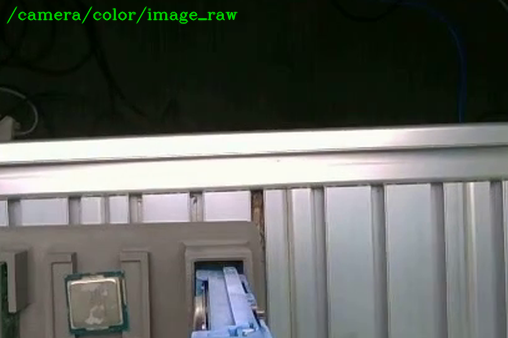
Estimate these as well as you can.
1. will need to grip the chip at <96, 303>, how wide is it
Just about 36 millimetres.
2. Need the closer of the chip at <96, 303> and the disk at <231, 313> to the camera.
The disk is closer to the camera.
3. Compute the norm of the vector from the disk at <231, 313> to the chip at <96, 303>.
That's roughly 145 millimetres.
